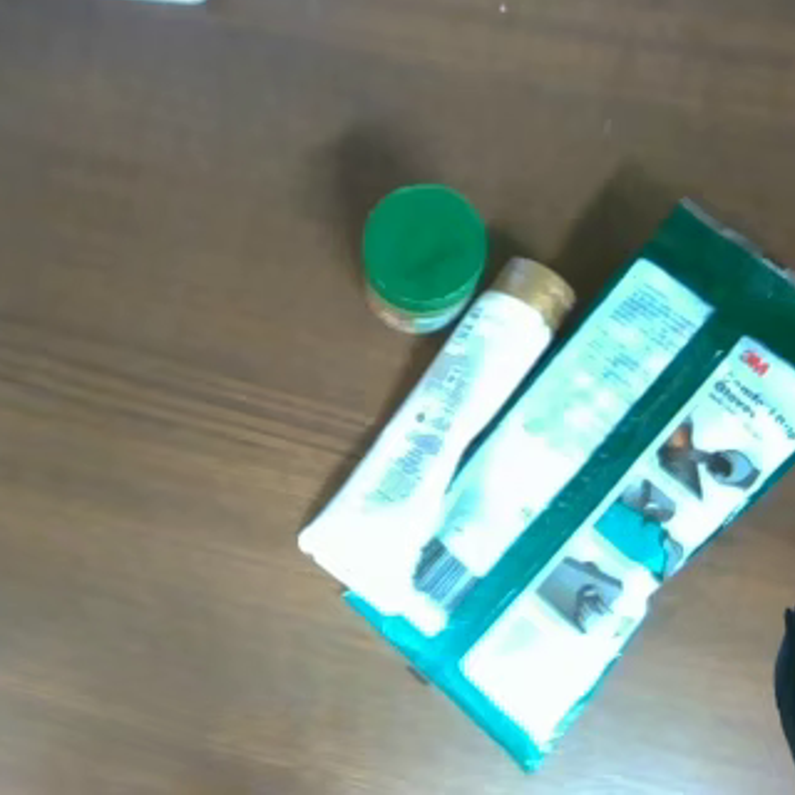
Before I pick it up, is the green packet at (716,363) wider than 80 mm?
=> Yes
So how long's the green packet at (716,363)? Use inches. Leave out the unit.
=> 11.8
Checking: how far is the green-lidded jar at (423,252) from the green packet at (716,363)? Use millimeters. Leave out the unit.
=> 171
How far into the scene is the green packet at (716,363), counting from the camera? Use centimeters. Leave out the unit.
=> 43.6
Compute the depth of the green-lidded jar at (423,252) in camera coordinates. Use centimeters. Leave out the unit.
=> 42.8
